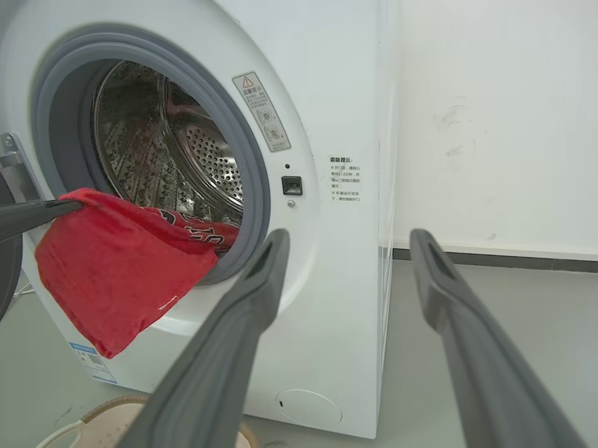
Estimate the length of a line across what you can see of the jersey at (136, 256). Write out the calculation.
True size ≈ 15.0 cm
Edge pixels: (75, 190), (178, 300)
Size in the image = √((178 - 75)² + (300 - 190)²) = 151 px
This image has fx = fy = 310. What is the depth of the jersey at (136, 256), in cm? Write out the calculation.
Distance = focal length · true size / size in the image = 310 · 15.0 / 151 = 30.8 cm
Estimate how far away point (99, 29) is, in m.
0.309
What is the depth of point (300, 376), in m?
0.467
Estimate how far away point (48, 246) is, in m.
0.273
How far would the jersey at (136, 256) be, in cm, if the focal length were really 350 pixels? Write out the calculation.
Distance = focal length · true size / size in the image = 350 · 15.0 / 151 = 34.8 cm
